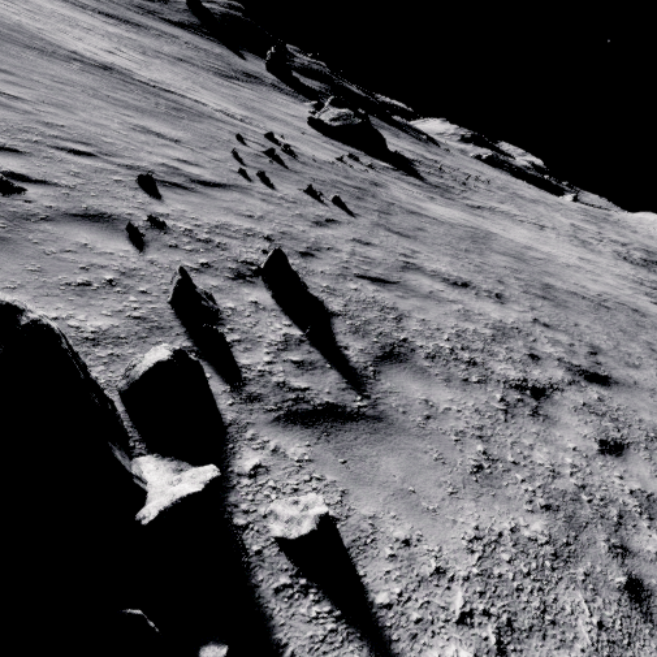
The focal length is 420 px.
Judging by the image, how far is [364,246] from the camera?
878cm

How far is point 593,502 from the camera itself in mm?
3981

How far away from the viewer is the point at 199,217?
666 centimetres

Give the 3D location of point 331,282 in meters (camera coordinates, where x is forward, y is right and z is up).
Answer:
(6.37, 0.04, 0.68)

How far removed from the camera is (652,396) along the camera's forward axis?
7368 mm

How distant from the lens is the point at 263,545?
2.39m

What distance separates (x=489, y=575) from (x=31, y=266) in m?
4.69

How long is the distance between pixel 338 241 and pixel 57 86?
8.37 meters

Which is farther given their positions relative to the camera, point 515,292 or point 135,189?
point 515,292

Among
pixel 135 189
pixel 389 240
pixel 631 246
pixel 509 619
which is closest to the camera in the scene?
pixel 509 619

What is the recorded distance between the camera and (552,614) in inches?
106

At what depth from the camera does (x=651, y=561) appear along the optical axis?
11.6ft

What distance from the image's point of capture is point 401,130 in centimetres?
6741

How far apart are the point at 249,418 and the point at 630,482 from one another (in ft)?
14.2

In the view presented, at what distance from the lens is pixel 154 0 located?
67.9 metres

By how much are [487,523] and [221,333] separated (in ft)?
9.21

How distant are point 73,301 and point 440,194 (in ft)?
78.6

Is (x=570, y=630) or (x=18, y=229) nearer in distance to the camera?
(x=570, y=630)

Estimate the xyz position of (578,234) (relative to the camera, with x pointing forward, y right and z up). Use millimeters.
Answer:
(30867, 18313, 6796)

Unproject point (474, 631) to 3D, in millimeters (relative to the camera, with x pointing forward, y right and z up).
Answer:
(2399, 878, -1827)

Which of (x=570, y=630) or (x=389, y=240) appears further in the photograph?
(x=389, y=240)

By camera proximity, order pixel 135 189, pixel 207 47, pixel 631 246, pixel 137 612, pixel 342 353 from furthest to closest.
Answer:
pixel 207 47 > pixel 631 246 > pixel 135 189 > pixel 342 353 > pixel 137 612

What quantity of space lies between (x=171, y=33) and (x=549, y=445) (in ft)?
205
